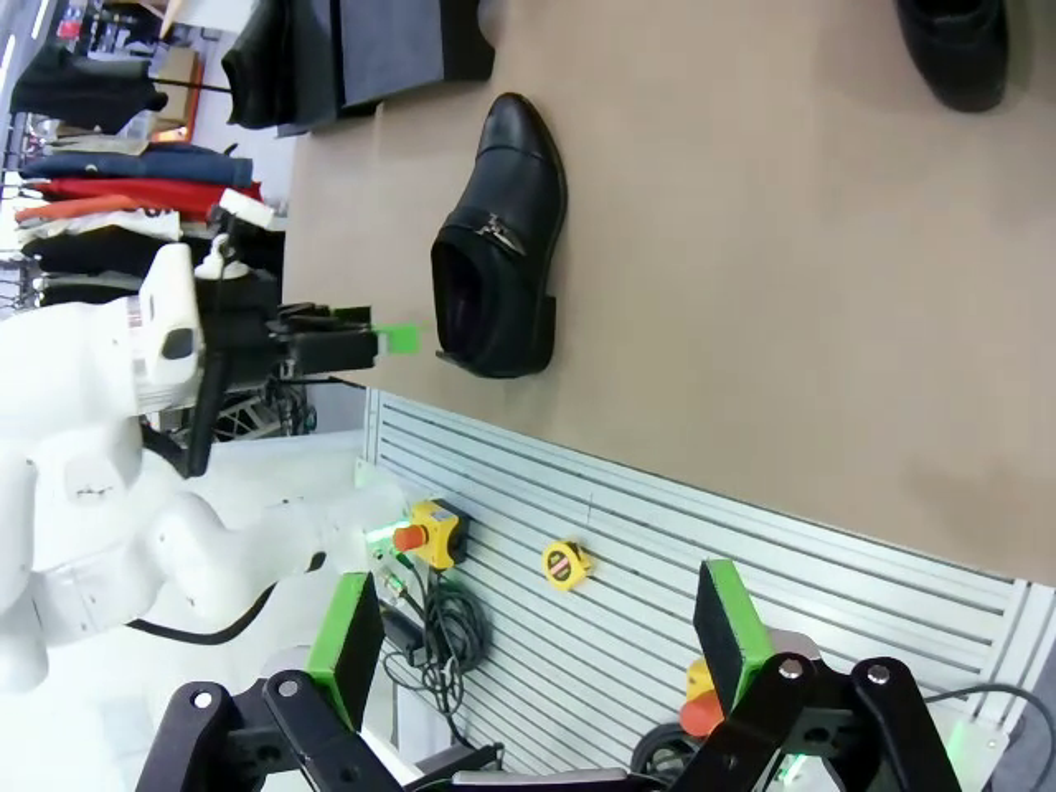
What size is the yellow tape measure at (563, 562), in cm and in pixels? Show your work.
Real span ~ 6.1 cm
Endpoints: (548, 547), (582, 581)
Apparent span = sqrt((582 - 548)**2 + (581 - 547)**2) = 48 px
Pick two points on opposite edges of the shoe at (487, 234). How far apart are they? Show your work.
Real span ~ 10.2 cm
Endpoints: (441, 230), (556, 241)
Apparent span = sqrt((556 - 441)**2 + (241 - 230)**2) = 116 px
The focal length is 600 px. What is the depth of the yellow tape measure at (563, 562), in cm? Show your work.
Distance = focal length * real span / apparent span = 600 * 6.1 / 48 = 76.2 cm
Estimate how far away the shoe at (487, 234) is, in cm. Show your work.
Distance = focal length * real span / apparent span = 600 * 10.2 / 116 = 52.8 cm
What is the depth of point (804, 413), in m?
0.39
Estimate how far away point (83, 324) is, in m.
0.33
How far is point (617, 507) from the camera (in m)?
0.68
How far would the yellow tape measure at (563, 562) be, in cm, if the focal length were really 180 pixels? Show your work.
Distance = focal length * real span / apparent span = 180 * 6.1 / 48 = 22.9 cm
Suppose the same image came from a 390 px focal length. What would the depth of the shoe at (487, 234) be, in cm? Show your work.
Distance = focal length * real span / apparent span = 390 * 10.2 / 116 = 34.3 cm
